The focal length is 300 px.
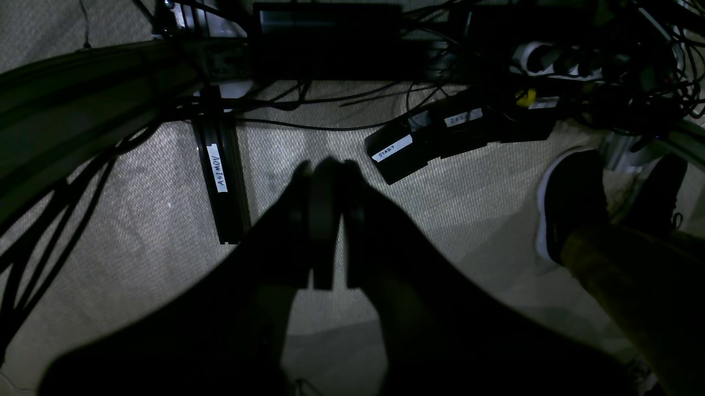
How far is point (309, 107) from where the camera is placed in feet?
1.655

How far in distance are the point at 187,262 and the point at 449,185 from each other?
0.540 meters

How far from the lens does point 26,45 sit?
41.6cm

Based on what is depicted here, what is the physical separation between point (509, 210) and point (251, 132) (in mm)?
545

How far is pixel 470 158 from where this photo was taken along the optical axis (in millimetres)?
578

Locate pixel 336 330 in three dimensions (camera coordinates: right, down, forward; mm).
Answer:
(-35, 310, 709)

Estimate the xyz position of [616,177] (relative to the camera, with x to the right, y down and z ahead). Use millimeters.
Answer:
(559, -43, 630)

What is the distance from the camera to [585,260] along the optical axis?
0.580 metres

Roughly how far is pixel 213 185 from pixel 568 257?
2.328 ft

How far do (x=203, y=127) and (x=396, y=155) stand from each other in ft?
1.064

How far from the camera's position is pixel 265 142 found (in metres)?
0.518

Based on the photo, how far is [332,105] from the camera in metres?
0.508

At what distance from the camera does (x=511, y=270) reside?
2.443ft

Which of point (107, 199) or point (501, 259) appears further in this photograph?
point (501, 259)

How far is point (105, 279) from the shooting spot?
59.0 cm

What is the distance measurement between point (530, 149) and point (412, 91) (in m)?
0.267

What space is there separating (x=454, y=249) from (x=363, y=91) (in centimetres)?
40.9

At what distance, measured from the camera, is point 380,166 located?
56.1cm

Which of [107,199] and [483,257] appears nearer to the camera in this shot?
[107,199]

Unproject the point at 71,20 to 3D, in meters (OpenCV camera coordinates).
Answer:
(-0.386, -0.247, 0.409)
